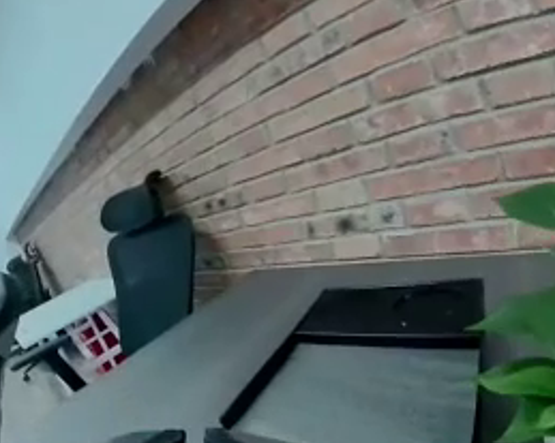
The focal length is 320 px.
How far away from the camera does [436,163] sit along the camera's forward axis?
0.55 meters

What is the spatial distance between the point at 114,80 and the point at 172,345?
740 mm

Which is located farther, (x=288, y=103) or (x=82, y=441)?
(x=288, y=103)

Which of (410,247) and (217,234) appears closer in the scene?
(410,247)

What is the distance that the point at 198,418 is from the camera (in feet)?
1.13

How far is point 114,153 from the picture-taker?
1.10m

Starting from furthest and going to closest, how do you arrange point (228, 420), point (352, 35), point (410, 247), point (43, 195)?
point (43, 195) > point (410, 247) > point (352, 35) > point (228, 420)

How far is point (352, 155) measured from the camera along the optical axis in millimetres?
634

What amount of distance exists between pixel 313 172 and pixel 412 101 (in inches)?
9.19

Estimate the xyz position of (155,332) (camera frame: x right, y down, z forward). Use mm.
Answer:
(-365, 339, 896)

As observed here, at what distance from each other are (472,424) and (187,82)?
2.819ft

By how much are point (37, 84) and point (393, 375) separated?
1.44 meters

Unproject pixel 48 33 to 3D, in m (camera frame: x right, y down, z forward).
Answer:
(-0.710, -0.668, 0.851)

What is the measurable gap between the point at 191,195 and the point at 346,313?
0.68 metres

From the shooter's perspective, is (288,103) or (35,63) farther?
(35,63)

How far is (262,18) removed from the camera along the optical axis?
0.63 meters

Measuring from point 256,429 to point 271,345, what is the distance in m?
0.23

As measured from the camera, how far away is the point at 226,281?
3.192 feet

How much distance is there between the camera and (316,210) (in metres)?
0.72

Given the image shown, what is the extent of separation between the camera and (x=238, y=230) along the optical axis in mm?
874

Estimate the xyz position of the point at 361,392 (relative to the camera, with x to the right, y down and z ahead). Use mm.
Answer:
(76, 140, 254)

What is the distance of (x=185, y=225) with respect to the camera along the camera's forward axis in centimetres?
83.6

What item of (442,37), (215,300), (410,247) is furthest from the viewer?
(215,300)
